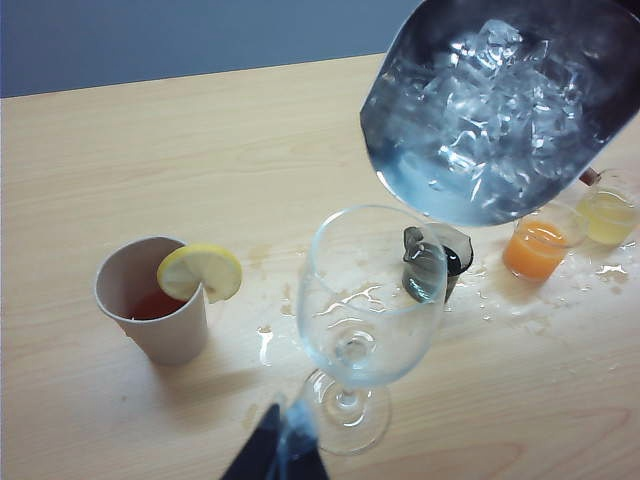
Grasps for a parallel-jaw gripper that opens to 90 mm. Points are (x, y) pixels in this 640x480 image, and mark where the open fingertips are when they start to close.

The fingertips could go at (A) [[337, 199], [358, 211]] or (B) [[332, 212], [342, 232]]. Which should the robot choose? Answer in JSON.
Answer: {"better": "B", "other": "finger_hits_object"}

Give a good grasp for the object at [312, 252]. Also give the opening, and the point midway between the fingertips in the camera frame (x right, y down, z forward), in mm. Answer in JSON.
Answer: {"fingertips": [[311, 229], [335, 240]], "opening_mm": 29, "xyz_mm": [-5, -7, 475]}

